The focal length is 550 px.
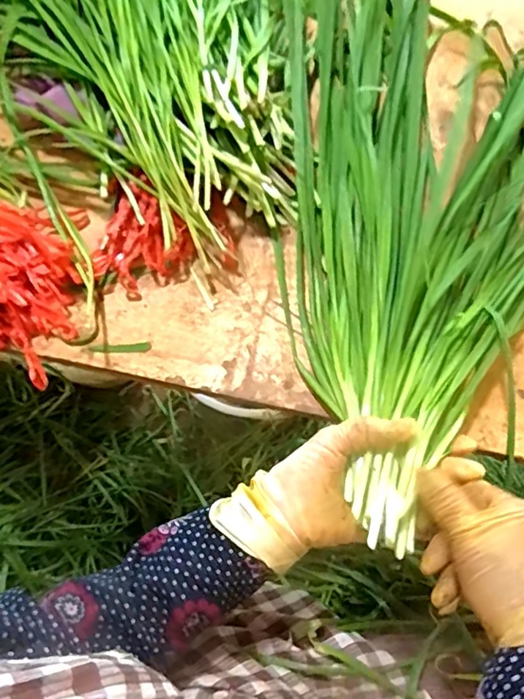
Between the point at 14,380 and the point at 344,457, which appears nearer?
the point at 344,457

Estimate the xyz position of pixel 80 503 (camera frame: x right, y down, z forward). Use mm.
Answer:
(-305, 268, 918)

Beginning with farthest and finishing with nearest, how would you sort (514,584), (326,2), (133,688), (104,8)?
1. (326,2)
2. (104,8)
3. (514,584)
4. (133,688)

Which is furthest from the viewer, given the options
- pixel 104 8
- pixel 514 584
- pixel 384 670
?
pixel 104 8

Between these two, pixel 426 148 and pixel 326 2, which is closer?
pixel 426 148

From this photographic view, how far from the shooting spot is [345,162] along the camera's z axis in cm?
46.8

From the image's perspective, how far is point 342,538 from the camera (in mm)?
356

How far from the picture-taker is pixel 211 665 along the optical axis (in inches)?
15.28

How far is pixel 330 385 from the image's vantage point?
401 millimetres

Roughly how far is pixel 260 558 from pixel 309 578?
14.23 inches

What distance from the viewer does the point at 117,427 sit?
106.0cm

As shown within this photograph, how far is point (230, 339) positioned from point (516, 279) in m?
0.22

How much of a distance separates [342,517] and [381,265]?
19.1cm

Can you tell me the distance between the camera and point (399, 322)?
40.4cm

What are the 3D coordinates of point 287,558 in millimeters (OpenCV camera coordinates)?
(17, 142, 348)

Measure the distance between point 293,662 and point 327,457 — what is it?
0.669 ft

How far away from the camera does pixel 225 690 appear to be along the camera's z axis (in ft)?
1.17

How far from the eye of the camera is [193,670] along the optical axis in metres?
0.39

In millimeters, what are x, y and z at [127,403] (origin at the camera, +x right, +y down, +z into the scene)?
(-255, 117, 1080)

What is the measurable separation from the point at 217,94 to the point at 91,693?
0.38 m

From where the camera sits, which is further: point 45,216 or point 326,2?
point 326,2

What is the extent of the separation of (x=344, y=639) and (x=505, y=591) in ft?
0.73

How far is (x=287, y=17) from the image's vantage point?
1.674 feet
